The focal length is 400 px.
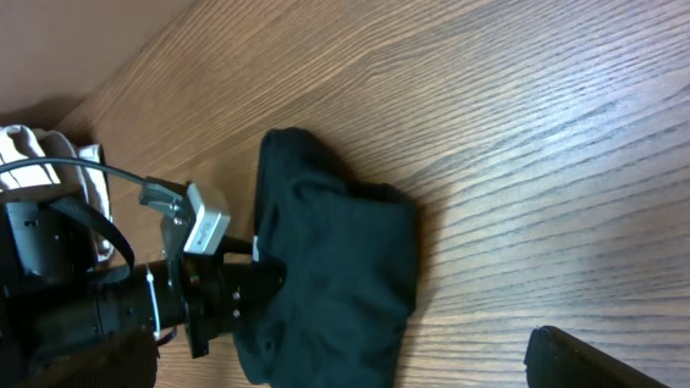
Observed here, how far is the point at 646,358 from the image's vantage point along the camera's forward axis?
0.794 ft

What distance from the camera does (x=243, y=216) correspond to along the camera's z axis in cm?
42.3

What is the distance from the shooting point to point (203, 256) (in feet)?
1.03

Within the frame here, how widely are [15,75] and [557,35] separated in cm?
58.0

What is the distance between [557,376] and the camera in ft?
0.27

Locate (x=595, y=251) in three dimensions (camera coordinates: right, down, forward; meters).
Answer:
(0.161, 0.037, 0.253)

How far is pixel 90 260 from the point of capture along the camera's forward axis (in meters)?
0.28

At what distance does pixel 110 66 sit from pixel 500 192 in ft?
1.70

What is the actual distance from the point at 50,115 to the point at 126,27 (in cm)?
26.3

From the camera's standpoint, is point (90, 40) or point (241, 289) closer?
point (241, 289)

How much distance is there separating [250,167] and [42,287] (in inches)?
8.15

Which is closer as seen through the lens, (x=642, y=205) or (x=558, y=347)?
(x=558, y=347)

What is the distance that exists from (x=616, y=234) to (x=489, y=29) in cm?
16.0

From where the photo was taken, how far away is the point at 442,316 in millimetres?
311

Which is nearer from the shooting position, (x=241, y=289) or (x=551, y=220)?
(x=551, y=220)

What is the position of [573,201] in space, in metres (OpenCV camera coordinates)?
(0.149, 0.005, 0.258)

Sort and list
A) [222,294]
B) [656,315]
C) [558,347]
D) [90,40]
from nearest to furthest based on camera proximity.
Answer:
[558,347] → [656,315] → [222,294] → [90,40]

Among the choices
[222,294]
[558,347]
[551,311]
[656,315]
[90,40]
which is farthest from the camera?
[90,40]

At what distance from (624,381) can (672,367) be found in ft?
0.78

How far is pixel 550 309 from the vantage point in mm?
270

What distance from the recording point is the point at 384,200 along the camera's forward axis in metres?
0.32

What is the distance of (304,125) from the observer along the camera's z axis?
1.220 ft

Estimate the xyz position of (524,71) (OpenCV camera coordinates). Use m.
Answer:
(0.121, -0.083, 0.269)
